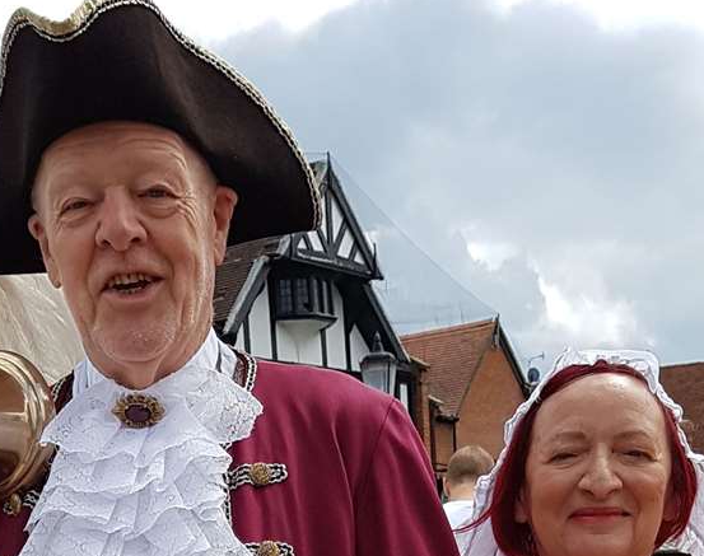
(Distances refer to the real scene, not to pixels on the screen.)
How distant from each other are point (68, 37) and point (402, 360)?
21.2 m

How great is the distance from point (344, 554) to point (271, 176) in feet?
1.73

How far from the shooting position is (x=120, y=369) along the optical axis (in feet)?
5.43

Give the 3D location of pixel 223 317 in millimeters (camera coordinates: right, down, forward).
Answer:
(-1808, 560, 18296)

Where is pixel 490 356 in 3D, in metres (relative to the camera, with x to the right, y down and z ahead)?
(3.11, 1.79, 29.46)

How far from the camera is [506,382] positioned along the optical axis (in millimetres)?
30287

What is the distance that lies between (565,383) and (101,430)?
0.67 meters

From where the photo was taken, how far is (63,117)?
5.30ft

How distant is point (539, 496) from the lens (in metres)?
1.83

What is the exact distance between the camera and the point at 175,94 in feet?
5.31

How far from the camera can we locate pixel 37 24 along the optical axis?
158 centimetres

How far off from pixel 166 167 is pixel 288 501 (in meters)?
0.44

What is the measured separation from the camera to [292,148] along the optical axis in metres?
1.80

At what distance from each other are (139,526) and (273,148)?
1.79 feet

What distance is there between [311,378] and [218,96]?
15.2 inches

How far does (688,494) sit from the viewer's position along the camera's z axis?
198 centimetres

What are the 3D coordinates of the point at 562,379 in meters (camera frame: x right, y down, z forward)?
(0.30, 0.15, 1.88)

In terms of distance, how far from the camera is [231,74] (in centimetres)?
172
